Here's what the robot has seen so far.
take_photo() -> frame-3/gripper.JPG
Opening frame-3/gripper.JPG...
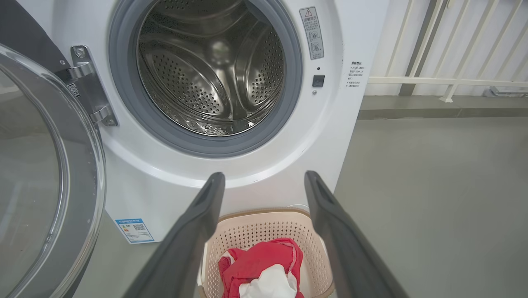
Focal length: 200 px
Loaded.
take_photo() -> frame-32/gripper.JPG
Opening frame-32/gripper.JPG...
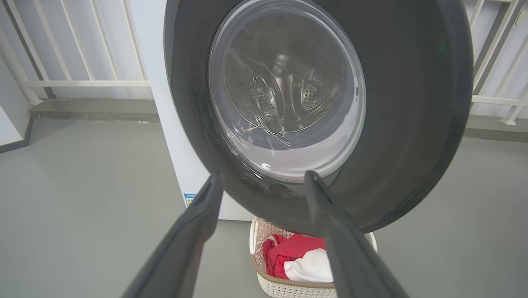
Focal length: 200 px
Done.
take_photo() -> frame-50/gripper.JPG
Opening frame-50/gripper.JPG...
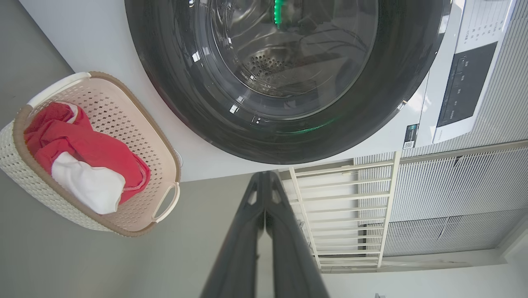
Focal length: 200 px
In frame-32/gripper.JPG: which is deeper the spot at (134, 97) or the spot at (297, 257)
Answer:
The spot at (134, 97)
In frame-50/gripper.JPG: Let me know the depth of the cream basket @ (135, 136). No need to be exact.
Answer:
0.46 m
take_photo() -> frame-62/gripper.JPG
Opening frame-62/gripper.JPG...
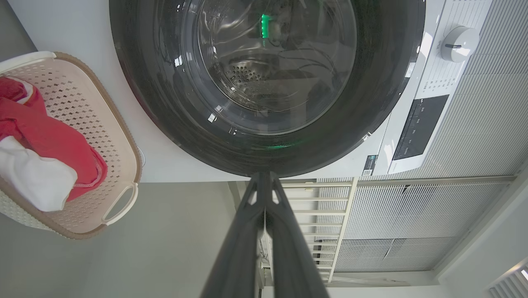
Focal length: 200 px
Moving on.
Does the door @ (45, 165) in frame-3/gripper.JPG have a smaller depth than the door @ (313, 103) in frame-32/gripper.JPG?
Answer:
Yes
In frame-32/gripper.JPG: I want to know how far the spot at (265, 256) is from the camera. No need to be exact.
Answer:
0.53 m
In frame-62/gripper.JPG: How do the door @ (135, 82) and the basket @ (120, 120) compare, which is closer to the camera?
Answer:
The door
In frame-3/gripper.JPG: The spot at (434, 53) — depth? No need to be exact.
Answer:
1.25 m
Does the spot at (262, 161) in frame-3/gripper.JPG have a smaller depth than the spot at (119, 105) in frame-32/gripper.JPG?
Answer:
Yes
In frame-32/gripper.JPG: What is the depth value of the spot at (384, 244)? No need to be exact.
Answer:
0.60 m
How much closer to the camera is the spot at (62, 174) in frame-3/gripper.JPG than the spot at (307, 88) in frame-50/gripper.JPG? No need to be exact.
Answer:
0.15 m
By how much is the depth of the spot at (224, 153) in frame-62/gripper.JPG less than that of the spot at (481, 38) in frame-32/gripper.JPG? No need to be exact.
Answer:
0.66 m
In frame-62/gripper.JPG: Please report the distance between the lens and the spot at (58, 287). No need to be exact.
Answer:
0.39 m
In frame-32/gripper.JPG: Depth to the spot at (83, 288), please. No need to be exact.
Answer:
0.50 m
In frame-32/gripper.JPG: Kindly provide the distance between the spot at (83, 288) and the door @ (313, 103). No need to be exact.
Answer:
0.75 m
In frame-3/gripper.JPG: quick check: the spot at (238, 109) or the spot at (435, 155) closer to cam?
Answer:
The spot at (238, 109)
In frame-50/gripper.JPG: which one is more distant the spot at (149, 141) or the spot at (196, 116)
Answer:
The spot at (149, 141)
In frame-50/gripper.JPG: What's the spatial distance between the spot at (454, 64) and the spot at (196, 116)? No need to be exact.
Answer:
0.47 m
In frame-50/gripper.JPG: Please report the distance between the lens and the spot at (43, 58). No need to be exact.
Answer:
0.37 m
